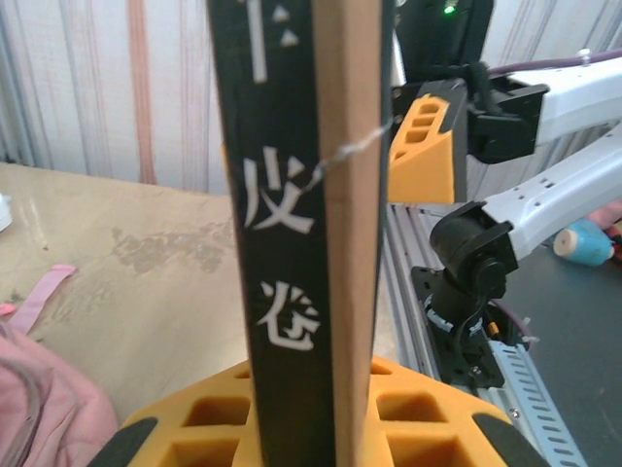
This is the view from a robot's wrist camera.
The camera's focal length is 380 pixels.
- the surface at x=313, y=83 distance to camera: 4 cm
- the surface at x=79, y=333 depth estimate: 39 cm
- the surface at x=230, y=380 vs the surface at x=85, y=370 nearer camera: The surface at x=230, y=380
